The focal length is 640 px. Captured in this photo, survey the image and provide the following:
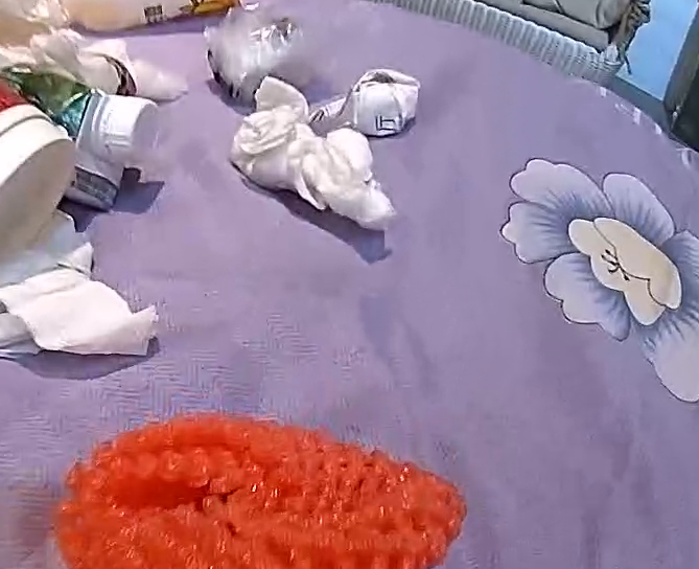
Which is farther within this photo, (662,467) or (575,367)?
(575,367)

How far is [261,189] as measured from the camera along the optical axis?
0.281m

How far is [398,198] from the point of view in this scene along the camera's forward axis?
0.298m

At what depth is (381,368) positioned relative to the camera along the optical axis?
0.217 m

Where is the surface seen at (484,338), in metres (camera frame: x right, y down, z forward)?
(0.051, 0.018, 0.241)

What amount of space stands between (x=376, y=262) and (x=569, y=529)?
0.127 m

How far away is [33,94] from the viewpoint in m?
0.223

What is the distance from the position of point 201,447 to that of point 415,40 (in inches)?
14.09

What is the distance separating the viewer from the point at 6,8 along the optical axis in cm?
23.8

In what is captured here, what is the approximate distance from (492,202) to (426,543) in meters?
0.217

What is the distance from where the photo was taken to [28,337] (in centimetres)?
18.6

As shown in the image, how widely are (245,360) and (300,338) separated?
0.023m

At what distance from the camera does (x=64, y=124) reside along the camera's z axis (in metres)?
0.226

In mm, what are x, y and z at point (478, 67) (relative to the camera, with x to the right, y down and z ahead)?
(89, -143, 403)

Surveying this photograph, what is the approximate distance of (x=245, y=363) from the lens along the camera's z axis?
0.204 metres

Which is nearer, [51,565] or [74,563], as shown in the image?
[74,563]

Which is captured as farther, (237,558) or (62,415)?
(62,415)

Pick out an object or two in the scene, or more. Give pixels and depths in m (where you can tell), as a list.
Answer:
- net (257, 551)
- wads (315, 149): 0.272 m
- small white bottle (116, 128): 0.235 m
